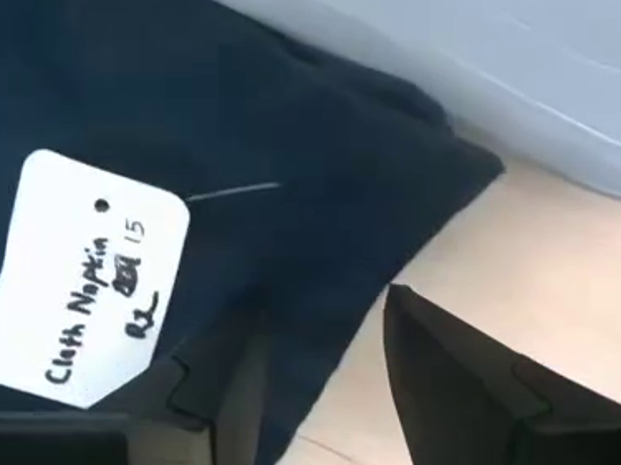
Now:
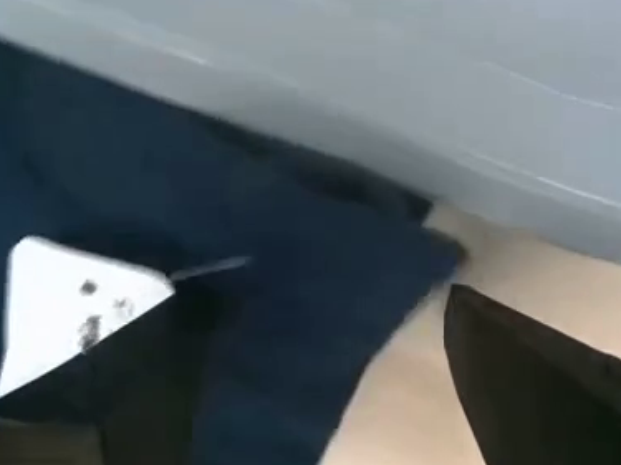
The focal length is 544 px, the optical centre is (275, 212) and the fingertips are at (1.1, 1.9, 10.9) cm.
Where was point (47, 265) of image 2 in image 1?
[58, 180]
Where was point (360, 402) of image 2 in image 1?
[356, 347]
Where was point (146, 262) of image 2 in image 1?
[165, 185]
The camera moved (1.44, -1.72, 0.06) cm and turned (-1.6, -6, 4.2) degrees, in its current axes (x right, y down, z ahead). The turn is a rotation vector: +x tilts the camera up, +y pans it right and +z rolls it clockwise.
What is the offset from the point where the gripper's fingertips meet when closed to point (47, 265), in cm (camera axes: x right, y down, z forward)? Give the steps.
In image 1: (58, 180)
Lens distortion: small
Corrected for the turn = (58, 180) rotated by (1.6, 6, -4.2) degrees = (119, 180)
Parallax in y = 180 - 265 = -85 px
Pixels from centre = 180 - 212 = -32 px
Depth = (focal length * move down - pixels from centre * move ahead) / parallax = (544 * (-1.72) - (-32) * 0.06) / (-85) = (-935.68 - (-1.92)) / (-85) = -933.76 / (-85) = 11.0 cm
Right of the camera = (x - centre x) * depth / focal length = (47 - 275) * 11.0 / 544 = -4.6 cm
Down from the camera = (y - centre y) * depth / focal length = (265 - 212) * 11.0 / 544 = 1.1 cm
From the fingertips = (right, down, depth) - fingertips = (-4.6, 1.1, 11.0) - (1.1, 1.9, 10.9) = (-5.7, -0.8, 0.1) cm
Between the fingers? no
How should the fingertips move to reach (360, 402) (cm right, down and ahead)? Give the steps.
In image 1: (356, 347)
Lens distortion: small
Corrected for the turn = (356, 347) rotated by (1.6, 6, -4.2) degrees = (424, 325)
Parallax in y = 325 - 402 = -77 px
Pixels from centre = 325 - 212 = 113 px
Depth = (focal length * move down - pixels from centre * move ahead) / parallax = (544 * (-1.72) - 113 * 0.06) / (-77) = (-935.68 - 6.78) / (-77) = -942.46 / (-77) = 12.2 cm
Right of the camera = (x - centre x) * depth / focal length = (360 - 275) * 12.2 / 544 = 1.9 cm
Down from the camera = (y - centre y) * depth / focal length = (402 - 212) * 12.2 / 544 = 4.3 cm
From the fingertips = (right, down, depth) - fingertips = (1.9, 4.3, 12.2) - (1.1, 1.9, 10.9) = (0.8, 2.4, 1.3) cm
Between the fingers? no
